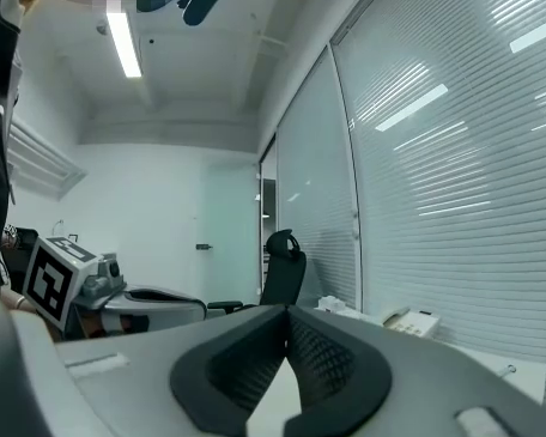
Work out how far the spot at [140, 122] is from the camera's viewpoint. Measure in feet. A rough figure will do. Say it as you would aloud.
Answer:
eight feet
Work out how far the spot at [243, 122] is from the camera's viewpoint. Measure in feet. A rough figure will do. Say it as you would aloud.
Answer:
nine feet
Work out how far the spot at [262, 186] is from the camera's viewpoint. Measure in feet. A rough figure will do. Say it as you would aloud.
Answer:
nine feet
